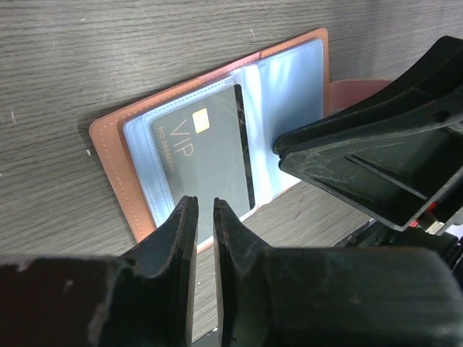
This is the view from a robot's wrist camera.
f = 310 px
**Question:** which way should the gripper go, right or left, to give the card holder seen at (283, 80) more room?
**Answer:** Left.

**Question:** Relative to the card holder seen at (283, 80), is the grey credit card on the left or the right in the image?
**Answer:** Left.

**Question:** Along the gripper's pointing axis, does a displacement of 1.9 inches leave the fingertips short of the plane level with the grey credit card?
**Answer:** No.

